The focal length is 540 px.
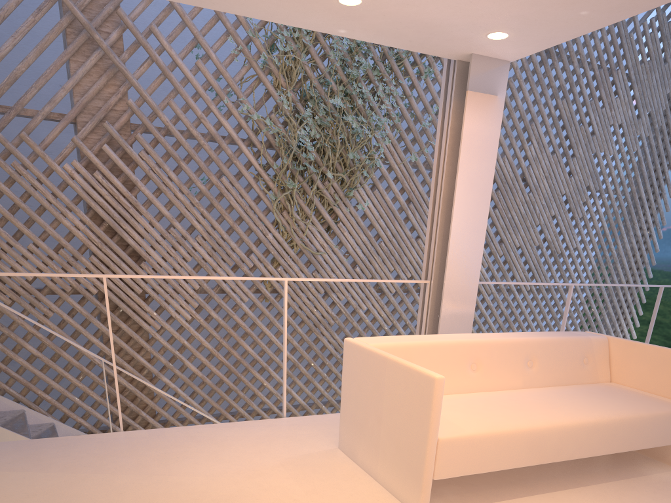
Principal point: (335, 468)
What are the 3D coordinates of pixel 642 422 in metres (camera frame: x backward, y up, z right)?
(-1.51, 0.13, 0.86)

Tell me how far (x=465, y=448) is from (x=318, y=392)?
158 inches

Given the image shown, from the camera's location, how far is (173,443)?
1.69m

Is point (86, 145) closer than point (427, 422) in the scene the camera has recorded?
No

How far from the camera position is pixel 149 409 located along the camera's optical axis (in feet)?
10.5

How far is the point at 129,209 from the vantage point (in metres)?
2.73

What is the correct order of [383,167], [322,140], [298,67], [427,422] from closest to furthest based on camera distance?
[427,422], [298,67], [322,140], [383,167]

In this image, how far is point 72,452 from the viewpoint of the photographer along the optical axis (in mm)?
1587

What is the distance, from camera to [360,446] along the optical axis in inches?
61.9

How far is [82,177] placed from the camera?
2683 millimetres

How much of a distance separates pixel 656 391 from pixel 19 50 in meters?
4.28

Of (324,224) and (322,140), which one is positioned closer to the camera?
(322,140)

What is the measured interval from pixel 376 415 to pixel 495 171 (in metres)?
3.14

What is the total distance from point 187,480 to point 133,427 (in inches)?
74.1

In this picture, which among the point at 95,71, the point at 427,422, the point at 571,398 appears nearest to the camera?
the point at 427,422

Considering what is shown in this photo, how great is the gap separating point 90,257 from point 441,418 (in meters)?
2.23

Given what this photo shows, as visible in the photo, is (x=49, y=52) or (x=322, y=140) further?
(x=49, y=52)

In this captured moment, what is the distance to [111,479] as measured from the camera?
143 centimetres

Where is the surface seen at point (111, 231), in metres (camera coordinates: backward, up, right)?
(-2.80, 1.23, -1.17)

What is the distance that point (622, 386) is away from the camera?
5.93 ft

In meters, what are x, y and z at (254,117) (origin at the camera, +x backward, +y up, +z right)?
(-2.80, 1.82, -0.42)

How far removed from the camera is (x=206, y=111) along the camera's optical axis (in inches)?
110

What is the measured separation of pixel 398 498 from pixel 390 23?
1.30m
